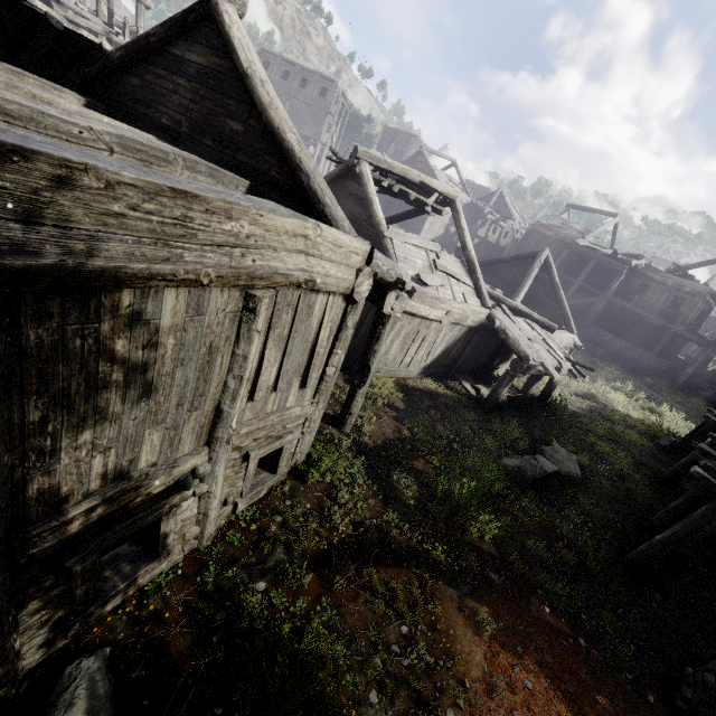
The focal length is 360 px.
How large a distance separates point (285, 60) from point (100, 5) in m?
25.4

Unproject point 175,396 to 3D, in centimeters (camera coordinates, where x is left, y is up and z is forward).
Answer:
(190, -40, 371)

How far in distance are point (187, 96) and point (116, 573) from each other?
7.95m

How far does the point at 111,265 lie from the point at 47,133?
8.00 feet

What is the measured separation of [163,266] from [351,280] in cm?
303

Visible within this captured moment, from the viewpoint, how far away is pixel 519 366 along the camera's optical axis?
13.2 meters

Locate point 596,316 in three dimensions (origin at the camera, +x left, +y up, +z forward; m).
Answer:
(-18.72, 3.29, 28.06)

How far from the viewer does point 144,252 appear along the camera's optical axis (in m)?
2.67

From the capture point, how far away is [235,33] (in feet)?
19.9

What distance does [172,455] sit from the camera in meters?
4.21

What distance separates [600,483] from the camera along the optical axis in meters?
12.1

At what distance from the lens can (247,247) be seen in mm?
3539

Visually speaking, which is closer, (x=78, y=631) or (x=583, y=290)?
(x=78, y=631)

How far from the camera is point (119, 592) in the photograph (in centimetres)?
438

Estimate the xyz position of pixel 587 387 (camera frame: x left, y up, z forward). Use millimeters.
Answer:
(-13225, -1705, 20594)

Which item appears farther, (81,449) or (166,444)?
(166,444)

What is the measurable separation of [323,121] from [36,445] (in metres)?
44.8

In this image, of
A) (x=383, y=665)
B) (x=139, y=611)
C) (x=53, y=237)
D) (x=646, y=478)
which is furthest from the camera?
(x=646, y=478)

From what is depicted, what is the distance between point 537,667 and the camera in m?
6.02

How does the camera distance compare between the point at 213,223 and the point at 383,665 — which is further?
the point at 383,665

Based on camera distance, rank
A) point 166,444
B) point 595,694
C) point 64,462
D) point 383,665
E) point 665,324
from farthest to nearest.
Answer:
point 665,324 > point 595,694 > point 383,665 > point 166,444 > point 64,462

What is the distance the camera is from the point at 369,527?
7.00 m

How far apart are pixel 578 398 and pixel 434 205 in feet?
42.3
